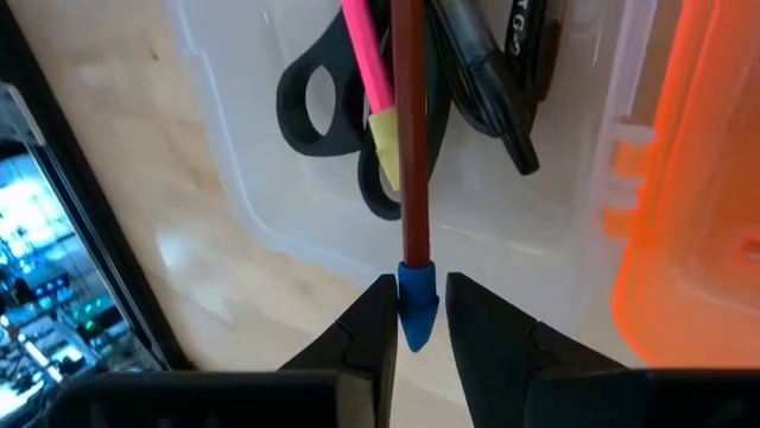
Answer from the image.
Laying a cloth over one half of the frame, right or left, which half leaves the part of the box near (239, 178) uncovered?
right

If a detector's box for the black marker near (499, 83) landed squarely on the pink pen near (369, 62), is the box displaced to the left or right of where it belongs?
left

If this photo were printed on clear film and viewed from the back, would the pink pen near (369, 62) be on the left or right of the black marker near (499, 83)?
right

